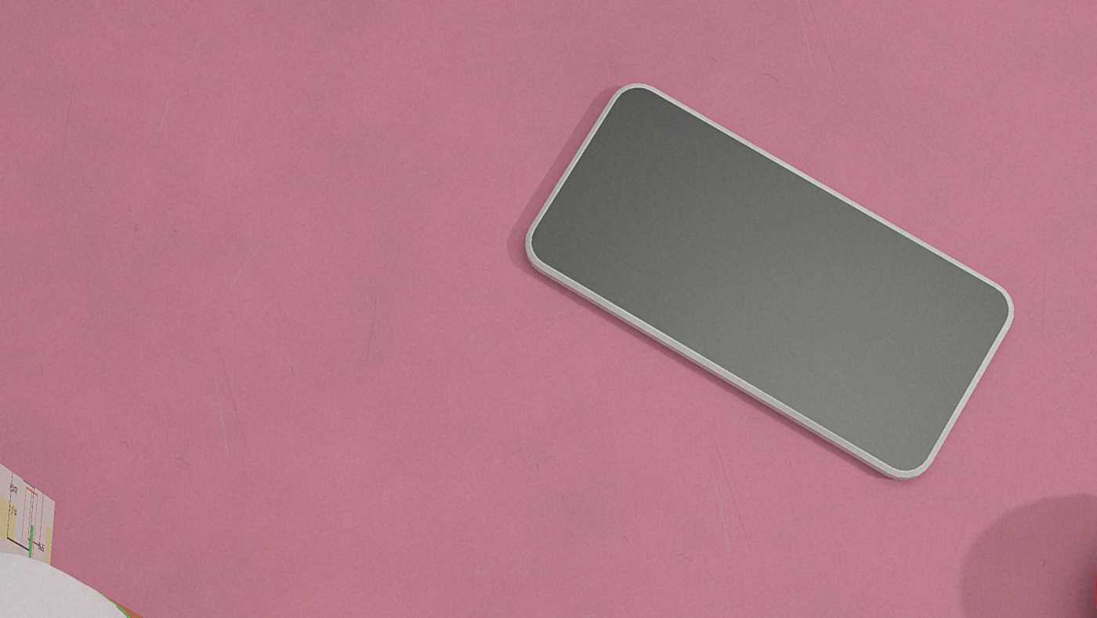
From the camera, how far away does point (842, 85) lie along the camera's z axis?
78.9cm

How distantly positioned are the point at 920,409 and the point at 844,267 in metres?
0.054

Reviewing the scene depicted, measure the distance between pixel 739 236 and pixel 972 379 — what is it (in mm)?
90

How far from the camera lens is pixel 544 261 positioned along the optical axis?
0.767 meters

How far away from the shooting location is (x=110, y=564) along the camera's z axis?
752mm

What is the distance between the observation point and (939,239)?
776mm

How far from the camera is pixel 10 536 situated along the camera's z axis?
0.697 m

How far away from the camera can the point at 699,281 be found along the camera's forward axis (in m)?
0.765

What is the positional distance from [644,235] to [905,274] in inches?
3.46

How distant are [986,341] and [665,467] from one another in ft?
0.375

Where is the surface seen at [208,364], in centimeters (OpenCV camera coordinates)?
(-11.4, 1.8, 76.7)

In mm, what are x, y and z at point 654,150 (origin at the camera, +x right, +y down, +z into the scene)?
(36, -53, 775)

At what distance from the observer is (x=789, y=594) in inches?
29.49

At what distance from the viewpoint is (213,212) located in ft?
2.558

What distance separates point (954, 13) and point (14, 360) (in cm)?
34.2

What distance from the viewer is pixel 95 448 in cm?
76.1

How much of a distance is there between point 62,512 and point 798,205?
26.5 centimetres

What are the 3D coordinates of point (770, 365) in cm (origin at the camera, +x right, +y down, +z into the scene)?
(7.3, 1.9, 75.8)
